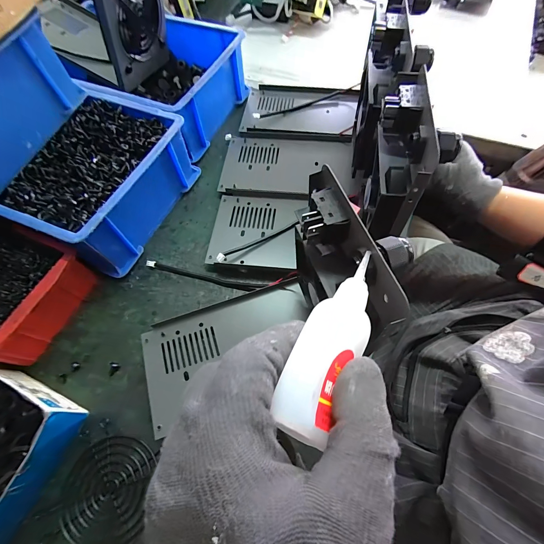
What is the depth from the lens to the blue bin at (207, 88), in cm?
42.7
